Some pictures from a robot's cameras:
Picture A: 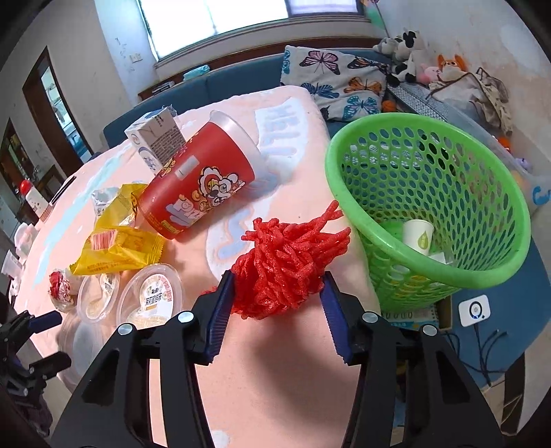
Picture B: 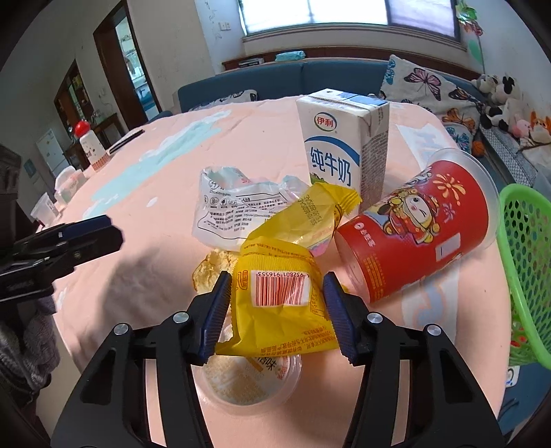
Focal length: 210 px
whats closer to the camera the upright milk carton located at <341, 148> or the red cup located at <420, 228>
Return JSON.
{"value": "red cup"}
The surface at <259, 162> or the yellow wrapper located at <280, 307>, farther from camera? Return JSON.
{"value": "surface at <259, 162>"}
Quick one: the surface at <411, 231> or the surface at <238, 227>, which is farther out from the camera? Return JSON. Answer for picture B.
{"value": "surface at <238, 227>"}
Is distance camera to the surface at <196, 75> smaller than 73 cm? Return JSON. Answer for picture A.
{"value": false}
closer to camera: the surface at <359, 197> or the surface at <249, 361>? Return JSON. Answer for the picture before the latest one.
{"value": "surface at <249, 361>"}
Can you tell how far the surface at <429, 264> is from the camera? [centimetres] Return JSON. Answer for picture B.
{"value_cm": 10.7}
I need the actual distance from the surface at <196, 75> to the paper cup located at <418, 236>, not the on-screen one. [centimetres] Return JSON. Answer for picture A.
{"value_cm": 152.6}
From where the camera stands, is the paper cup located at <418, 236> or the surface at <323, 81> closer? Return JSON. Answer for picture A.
{"value": "paper cup located at <418, 236>"}
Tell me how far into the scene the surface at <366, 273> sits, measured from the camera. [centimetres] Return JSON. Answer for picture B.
{"value_cm": 11.0}
